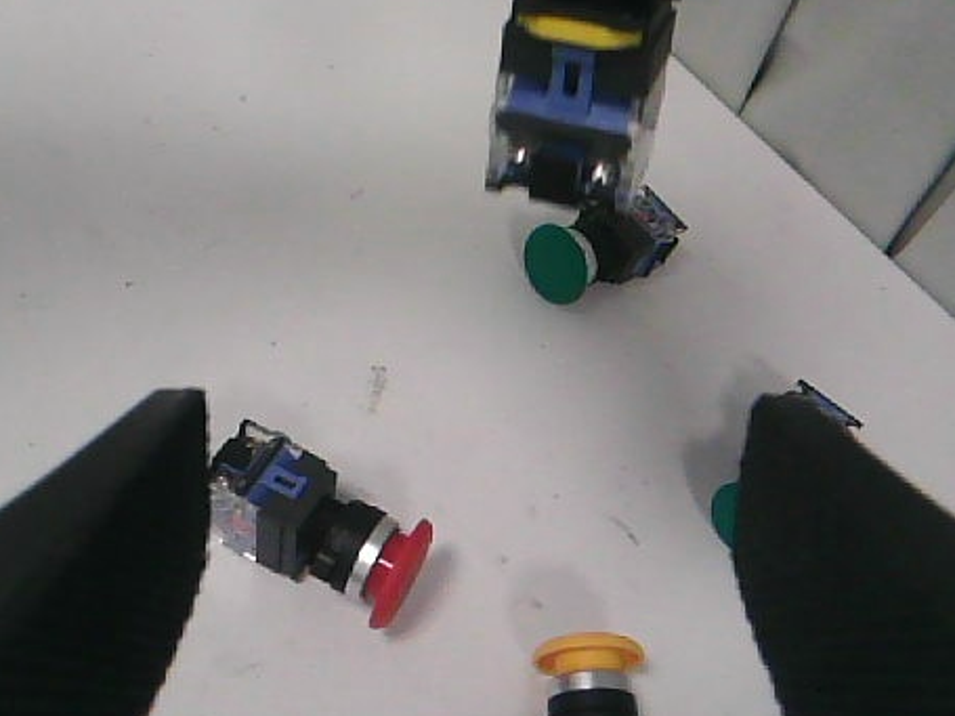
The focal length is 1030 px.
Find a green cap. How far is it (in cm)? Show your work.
Location: (557, 257)
Endpoints: (560, 227), (560, 303)
Apparent span = 303 - 227 = 76 px
Actual span ≈ 3.6 cm
Depth = focal length × actual span / apparent span = 1030 × 3.6 / 76 = 48.8 cm
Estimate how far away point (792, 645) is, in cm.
10.0
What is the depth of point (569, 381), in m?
0.463
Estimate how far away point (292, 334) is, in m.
0.436
